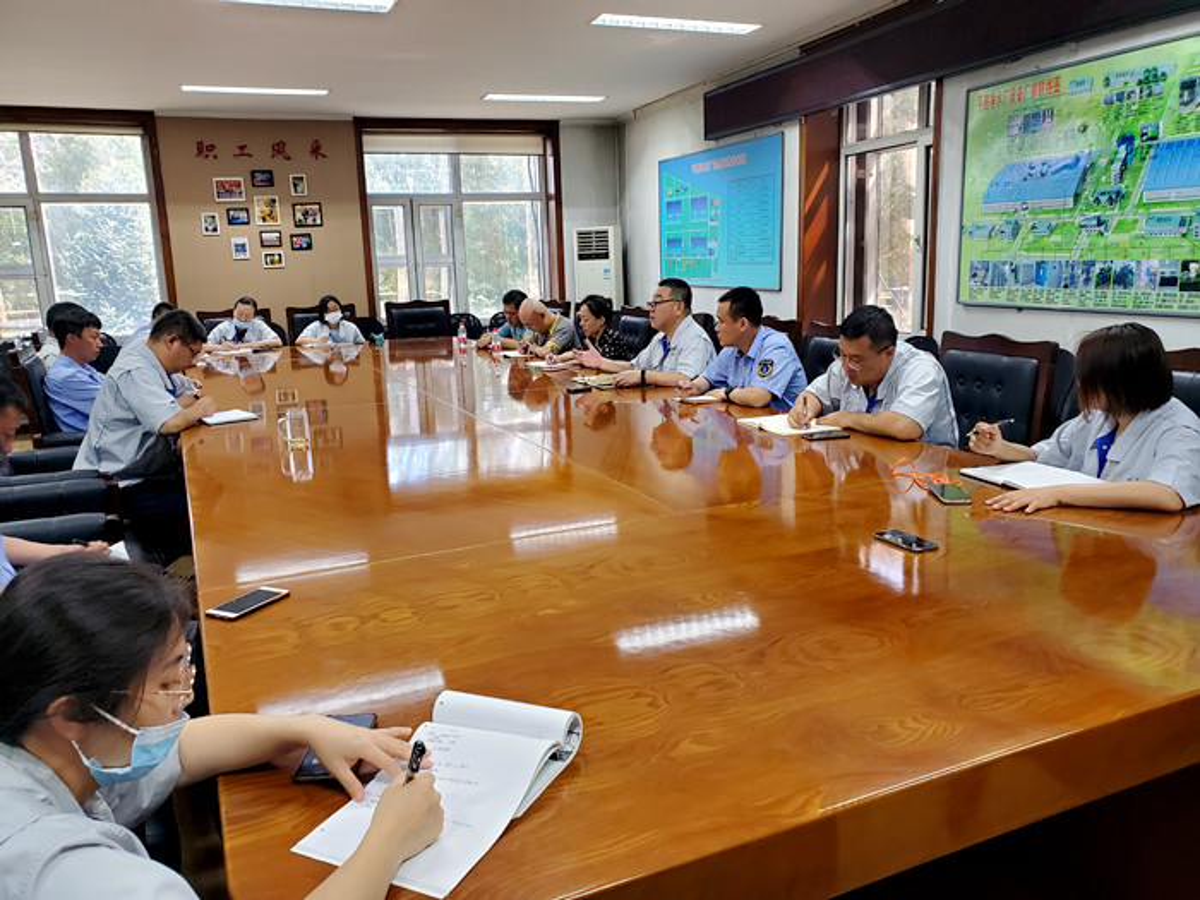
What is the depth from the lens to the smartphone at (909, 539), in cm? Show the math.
Opposite edges: (875, 531), (933, 551)
Real size parallel to the image plane ≈ 14.5 cm
Size in pixels = sqrt((933 - 875)^2 + (551 - 531)^2) = 61 px
Focal length ≈ 900 px
Distance = focal length * real size / size in pixels = 900 * 14.5 / 61 = 213.9 cm
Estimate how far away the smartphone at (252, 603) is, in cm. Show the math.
Opposite edges: (214, 619), (285, 588)
Real size parallel to the image plane ≈ 16.8 cm
Size in pixels = sqrt((285 - 214)^2 + (619 - 588)^2) = 77 px
Distance = focal length * real size / size in pixels = 900 * 16.8 / 77 = 196.4 cm
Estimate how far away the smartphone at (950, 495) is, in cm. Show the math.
Opposite edges: (929, 493), (967, 494)
Real size parallel to the image plane ≈ 10.8 cm
Size in pixels = sqrt((967 - 929)^2 + (494 - 493)^2) = 38 px
Distance = focal length * real size / size in pixels = 900 * 10.8 / 38 = 255.8 cm
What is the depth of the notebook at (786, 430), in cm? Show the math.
Opposite edges: (739, 419), (848, 434)
Real size parallel to the image plane ≈ 43.7 cm
Size in pixels = sqrt((848 - 739)^2 + (434 - 419)^2) = 110 px
Distance = focal length * real size / size in pixels = 900 * 43.7 / 110 = 357.5 cm
